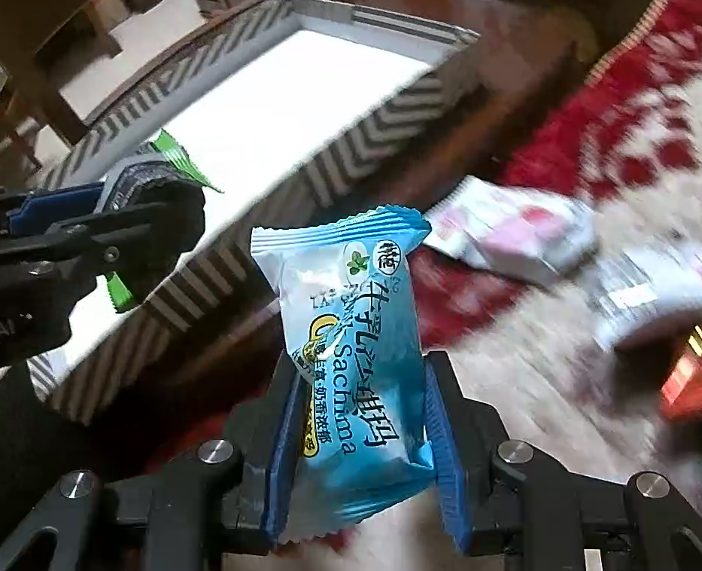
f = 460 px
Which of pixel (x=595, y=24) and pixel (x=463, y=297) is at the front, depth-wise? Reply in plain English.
Between pixel (x=595, y=24) and pixel (x=463, y=297), the one that comes first in depth is pixel (x=463, y=297).

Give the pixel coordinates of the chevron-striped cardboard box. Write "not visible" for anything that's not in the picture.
(x=367, y=125)

